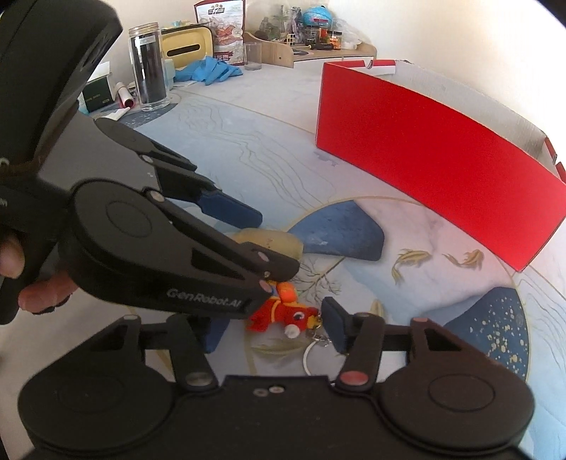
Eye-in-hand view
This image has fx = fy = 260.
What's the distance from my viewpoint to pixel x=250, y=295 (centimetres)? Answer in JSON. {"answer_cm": 9.8}
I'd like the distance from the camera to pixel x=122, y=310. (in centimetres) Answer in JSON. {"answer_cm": 16.3}
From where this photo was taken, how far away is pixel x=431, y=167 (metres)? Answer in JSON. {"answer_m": 0.212}
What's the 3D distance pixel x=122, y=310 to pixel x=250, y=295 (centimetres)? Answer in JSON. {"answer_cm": 12.5}
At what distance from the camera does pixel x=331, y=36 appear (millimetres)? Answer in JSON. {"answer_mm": 821}
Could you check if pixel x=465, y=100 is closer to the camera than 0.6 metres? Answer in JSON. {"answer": true}
